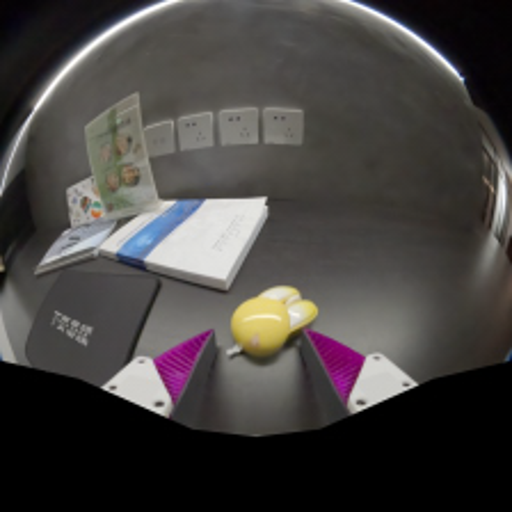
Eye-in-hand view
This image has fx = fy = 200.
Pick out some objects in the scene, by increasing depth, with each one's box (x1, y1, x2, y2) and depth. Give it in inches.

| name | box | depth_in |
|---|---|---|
| white wall socket | [347, 354, 418, 414] | 2.7 |
| white wall socket | [103, 357, 174, 418] | 2.8 |
| yellow bunny mouse | [226, 286, 318, 357] | 6.7 |
| white book | [101, 197, 267, 290] | 11.9 |
| small booklet | [85, 94, 160, 219] | 14.2 |
| white wall socket | [263, 107, 304, 146] | 14.9 |
| white wall socket | [219, 107, 258, 146] | 15.1 |
| white wall socket | [178, 112, 213, 151] | 15.3 |
| white wall socket | [144, 121, 176, 158] | 15.6 |

